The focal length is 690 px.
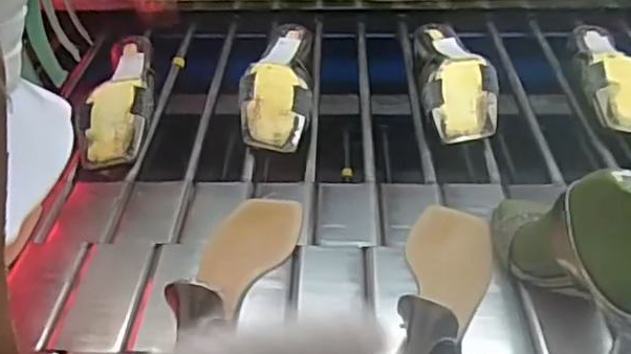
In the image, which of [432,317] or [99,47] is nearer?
[432,317]

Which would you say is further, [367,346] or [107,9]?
[107,9]

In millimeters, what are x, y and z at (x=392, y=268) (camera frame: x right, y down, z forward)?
(68, 81, 609)

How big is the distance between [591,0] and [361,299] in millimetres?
674

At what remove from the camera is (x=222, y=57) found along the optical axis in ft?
3.16

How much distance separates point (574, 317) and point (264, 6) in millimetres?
692

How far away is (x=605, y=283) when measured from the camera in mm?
474

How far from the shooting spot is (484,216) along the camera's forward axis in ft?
2.18

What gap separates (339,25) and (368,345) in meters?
0.92

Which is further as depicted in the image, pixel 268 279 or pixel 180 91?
pixel 180 91

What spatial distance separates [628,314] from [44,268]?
1.572 ft

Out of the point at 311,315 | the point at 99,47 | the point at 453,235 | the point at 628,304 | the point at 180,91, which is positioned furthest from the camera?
the point at 99,47

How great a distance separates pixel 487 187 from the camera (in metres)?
0.70

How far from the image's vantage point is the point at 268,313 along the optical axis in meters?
0.56

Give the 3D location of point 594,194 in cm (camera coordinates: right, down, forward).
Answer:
(19.5, 1.2, 48.7)

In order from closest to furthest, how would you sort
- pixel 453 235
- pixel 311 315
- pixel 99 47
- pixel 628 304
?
pixel 628 304
pixel 311 315
pixel 453 235
pixel 99 47

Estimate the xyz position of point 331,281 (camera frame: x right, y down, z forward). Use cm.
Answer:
(1.4, 9.0, 59.5)

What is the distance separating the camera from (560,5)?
40.67 inches

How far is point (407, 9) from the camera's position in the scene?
106.8cm

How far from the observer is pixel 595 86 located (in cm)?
76.8

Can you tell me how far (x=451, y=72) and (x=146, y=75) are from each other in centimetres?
34.6

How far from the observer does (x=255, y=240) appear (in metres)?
0.63

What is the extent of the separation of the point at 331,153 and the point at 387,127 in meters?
0.13
